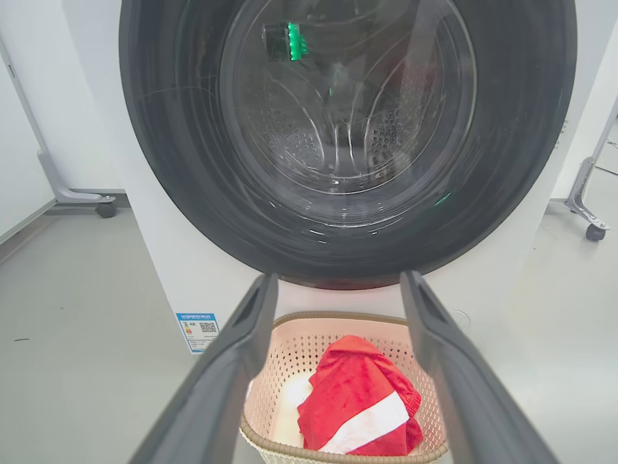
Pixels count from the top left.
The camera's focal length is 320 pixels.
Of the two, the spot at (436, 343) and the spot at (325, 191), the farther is the spot at (325, 191).
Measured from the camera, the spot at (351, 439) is 37.8 cm away.
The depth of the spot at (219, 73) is 35.4 cm.
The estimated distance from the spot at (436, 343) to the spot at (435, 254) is 35.9 cm.
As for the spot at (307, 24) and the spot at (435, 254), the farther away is the spot at (435, 254).
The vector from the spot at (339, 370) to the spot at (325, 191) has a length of 24.0 cm.
